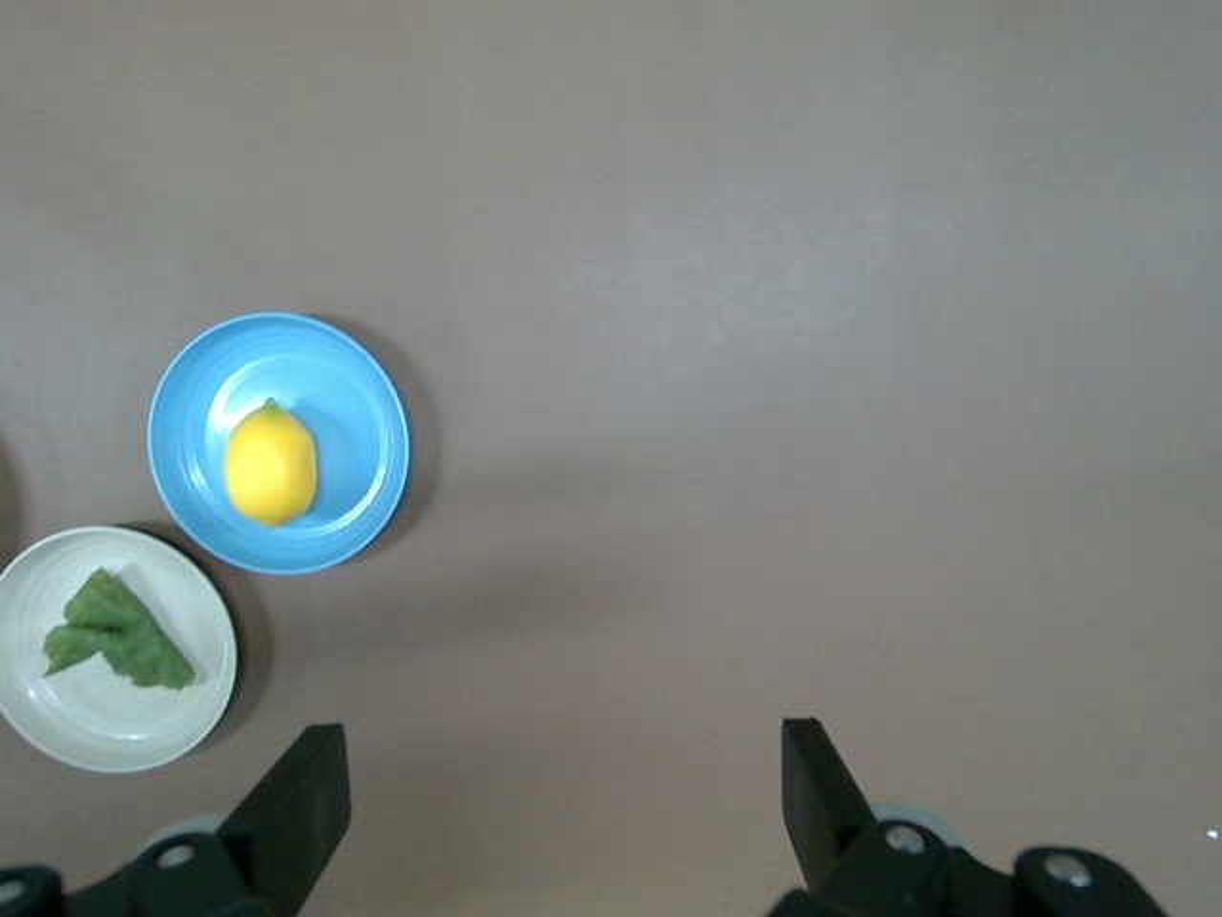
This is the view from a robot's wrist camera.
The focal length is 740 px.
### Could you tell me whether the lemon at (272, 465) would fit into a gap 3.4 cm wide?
Nope

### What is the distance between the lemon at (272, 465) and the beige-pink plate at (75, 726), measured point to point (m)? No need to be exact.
Straight line: 0.30 m.

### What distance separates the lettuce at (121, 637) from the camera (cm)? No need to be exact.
It's roughly 58 cm from the lens.

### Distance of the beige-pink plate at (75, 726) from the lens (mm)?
The camera is 596 mm from the beige-pink plate at (75, 726).

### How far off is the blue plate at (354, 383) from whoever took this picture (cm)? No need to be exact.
I'd estimate 57 cm.

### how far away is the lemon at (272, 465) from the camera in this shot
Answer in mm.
The depth is 516 mm.

